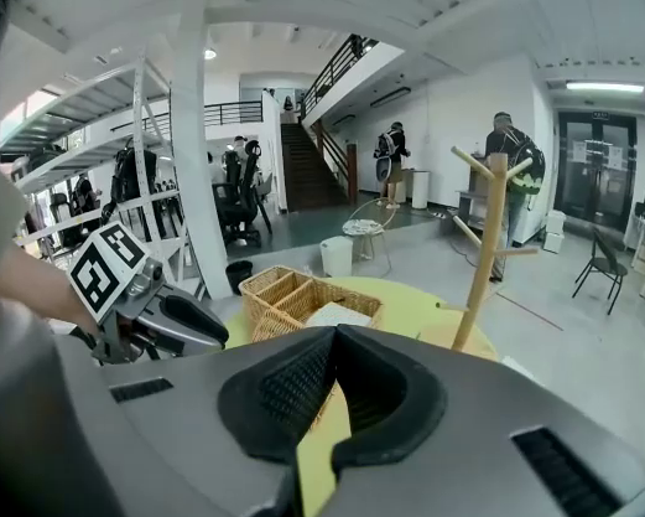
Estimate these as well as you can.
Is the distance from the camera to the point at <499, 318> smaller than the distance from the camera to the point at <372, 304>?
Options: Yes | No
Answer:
No
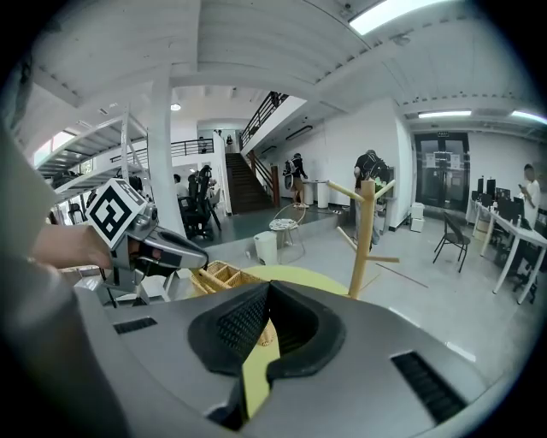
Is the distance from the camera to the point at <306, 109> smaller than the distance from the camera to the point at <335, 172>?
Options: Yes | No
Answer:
Yes
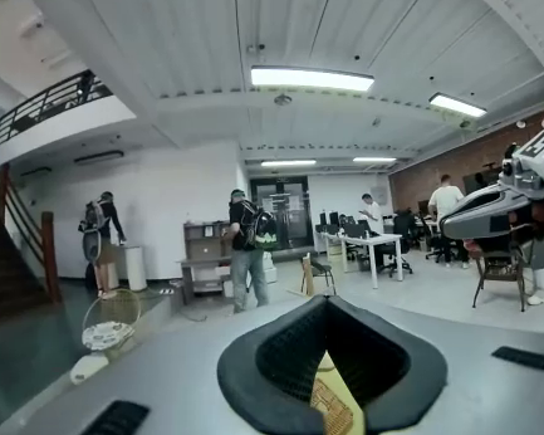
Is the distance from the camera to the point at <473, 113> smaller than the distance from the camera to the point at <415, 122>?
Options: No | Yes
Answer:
Yes
